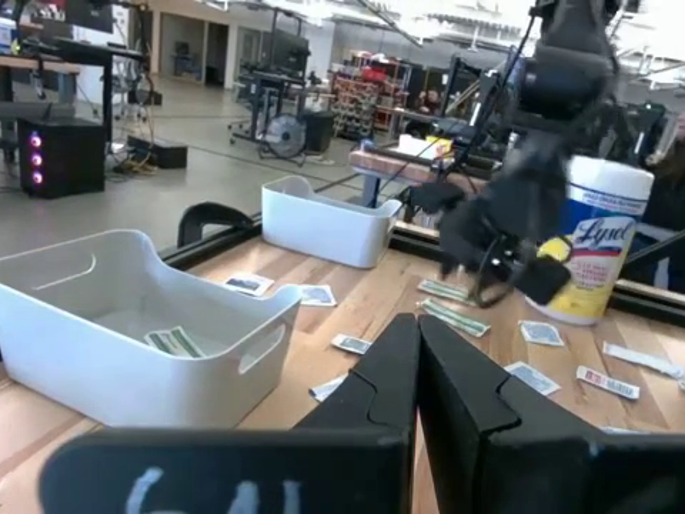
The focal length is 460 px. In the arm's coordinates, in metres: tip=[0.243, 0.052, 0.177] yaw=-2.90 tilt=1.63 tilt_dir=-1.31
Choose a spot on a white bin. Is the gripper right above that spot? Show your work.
White bin: pixel (83, 293)
Going straight down, the gripper lands: below the image
Error right in the image ~ -0.243 m
Error up in the image ~ 0.267 m
Image right, in the arm's axes = (cos(yaw), sin(yaw)) = (cos(-2.90), sin(-2.90)) = (-0.971, -0.239)
Image up, in the arm's axes = (-sin(yaw), cos(yaw)) = (0.239, -0.971)
Move = error right * image right + error up * image up = -0.243 * (-0.971, -0.239) + 0.267 * (0.239, -0.971) = (0.300, -0.201) m
Goal = tip + move = (0.243, 0.052) + (0.300, -0.201) = (0.543, -0.149) m
Distance to move = sqrt(0.300**2 + (-0.201)**2) = 0.361 m
Lined up (within 0.02 m)? 0.361 >= 0.02, so no
